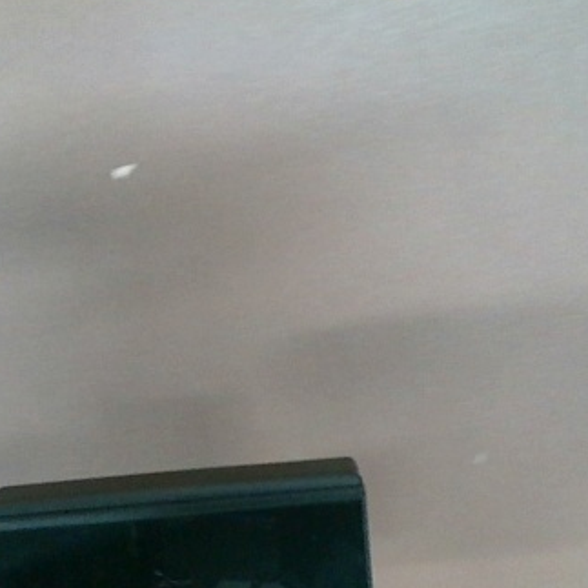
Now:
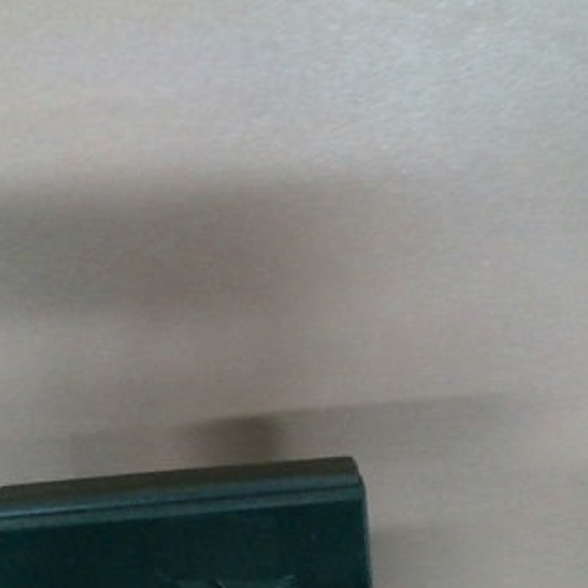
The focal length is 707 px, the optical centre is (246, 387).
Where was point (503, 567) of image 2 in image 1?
out of view
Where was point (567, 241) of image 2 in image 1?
out of view
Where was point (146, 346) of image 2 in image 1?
out of view
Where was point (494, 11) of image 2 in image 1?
out of view
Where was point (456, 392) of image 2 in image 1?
out of view
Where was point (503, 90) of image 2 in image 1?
out of view
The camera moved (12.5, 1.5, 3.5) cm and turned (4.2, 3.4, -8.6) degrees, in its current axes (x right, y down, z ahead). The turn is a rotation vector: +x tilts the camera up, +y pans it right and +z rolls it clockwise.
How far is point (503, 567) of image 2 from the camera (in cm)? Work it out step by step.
In image 1: out of view, so can't triangulate
Estimated depth ≈ 18.8 cm
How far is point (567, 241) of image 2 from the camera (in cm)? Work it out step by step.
In image 1: out of view, so can't triangulate
Estimated depth ≈ 16.0 cm
